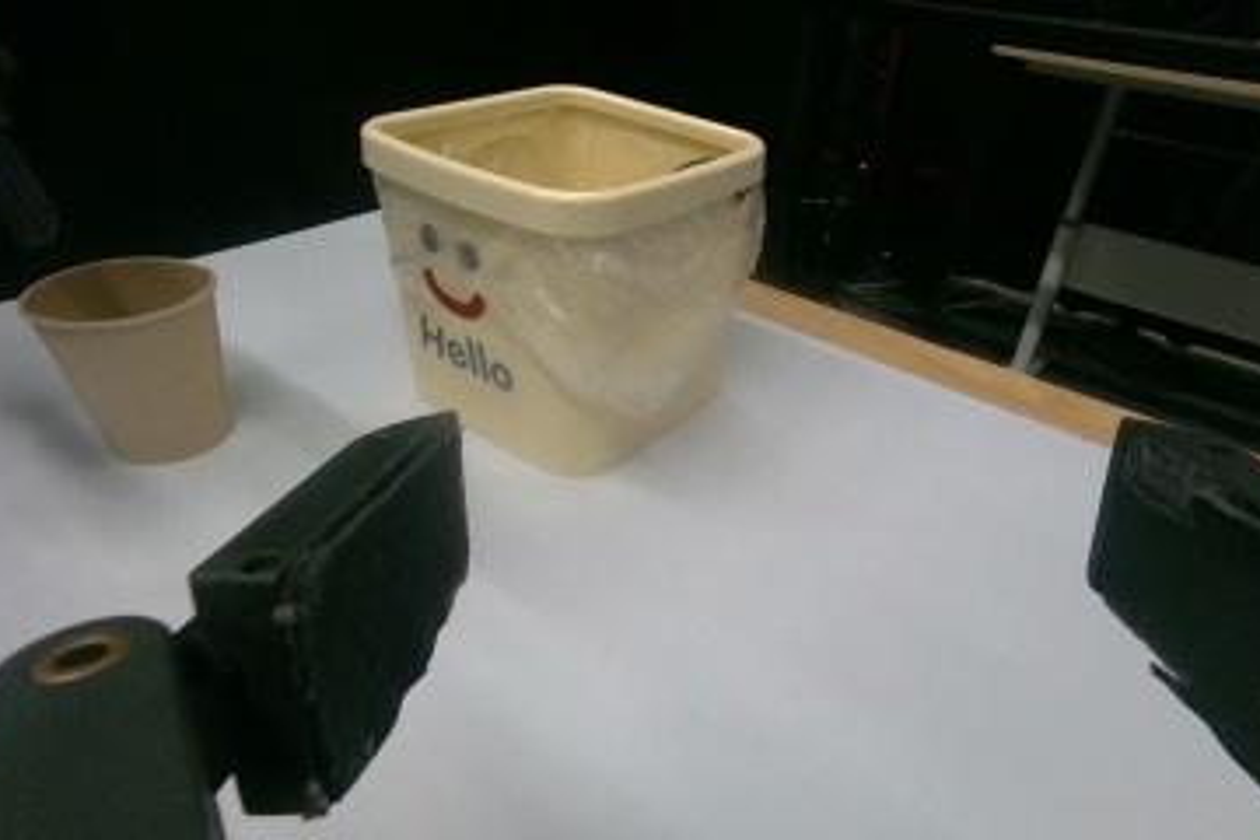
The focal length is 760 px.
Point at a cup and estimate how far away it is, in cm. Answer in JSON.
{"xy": [127, 358], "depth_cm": 33.4}
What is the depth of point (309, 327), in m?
0.499
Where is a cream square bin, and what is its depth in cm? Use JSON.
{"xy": [558, 278], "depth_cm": 32.4}
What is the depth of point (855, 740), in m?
0.276
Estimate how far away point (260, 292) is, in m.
0.533
